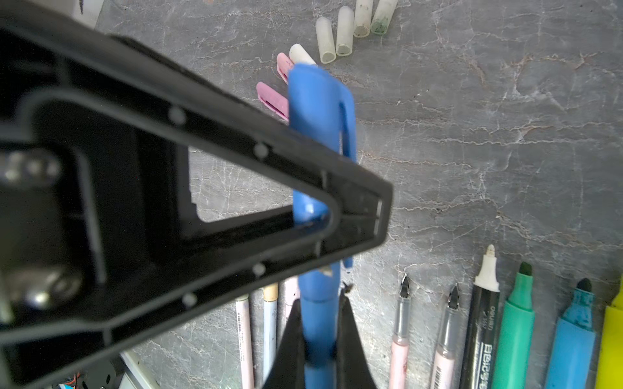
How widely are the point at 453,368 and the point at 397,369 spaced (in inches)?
1.43

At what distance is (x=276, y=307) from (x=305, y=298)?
160 millimetres

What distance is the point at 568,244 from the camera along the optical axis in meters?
0.141

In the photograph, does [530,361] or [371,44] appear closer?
[530,361]

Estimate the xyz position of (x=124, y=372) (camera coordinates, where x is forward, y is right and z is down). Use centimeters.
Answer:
(27.5, -24.4, 21.8)

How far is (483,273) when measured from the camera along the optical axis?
5.79 inches

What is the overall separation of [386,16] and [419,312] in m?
0.228

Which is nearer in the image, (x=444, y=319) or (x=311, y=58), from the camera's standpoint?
(x=444, y=319)

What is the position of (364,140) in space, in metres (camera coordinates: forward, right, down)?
(0.197, 0.040, -0.039)

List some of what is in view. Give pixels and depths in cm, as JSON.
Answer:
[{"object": "black marker", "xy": [480, 333], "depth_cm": 14.1}, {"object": "pale pink pen", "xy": [438, 369], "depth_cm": 15.0}]

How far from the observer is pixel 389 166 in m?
0.186

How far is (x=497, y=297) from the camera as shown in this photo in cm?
14.0

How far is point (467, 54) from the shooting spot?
174 millimetres

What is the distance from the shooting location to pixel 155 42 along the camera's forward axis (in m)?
0.329

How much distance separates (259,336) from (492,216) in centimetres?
22.4

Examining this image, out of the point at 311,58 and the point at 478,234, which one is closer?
the point at 478,234

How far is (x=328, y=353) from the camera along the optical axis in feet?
0.217

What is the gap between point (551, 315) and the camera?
13.9 cm
